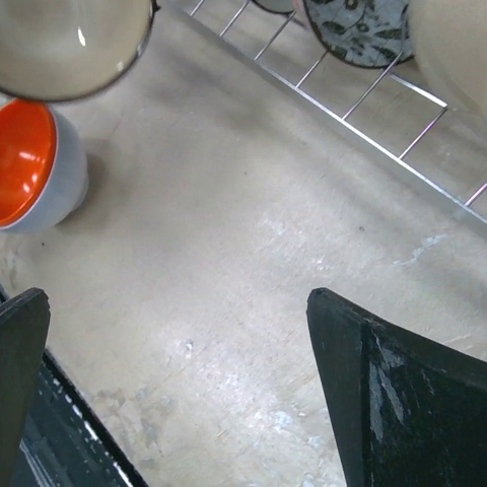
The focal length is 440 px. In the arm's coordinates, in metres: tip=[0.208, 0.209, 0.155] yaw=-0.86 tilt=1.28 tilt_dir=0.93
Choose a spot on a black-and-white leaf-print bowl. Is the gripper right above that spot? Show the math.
Black-and-white leaf-print bowl: pixel (361, 30)
Where the gripper would land: (324, 337)
Gap right in the picture: about 0.056 m
Gap up in the picture: about 0.152 m
Picture right, in the arm's axes = (cos(yaw), sin(yaw)) = (cos(-0.86), sin(-0.86)) = (0.652, -0.758)
Picture up, in the arm's axes = (-sin(yaw), cos(yaw)) = (0.758, 0.652)
Move = gap right * picture right + gap up * picture up = 0.056 * (0.652, -0.758) + 0.152 * (0.758, 0.652) = (0.152, 0.057) m
Goal = tip + move = (0.208, 0.209) + (0.152, 0.057) = (0.360, 0.266) m
Distance to move = sqrt(0.152^2 + 0.057^2) = 0.162 m
Lined up (within 0.02 m)? 0.162 >= 0.02, so no
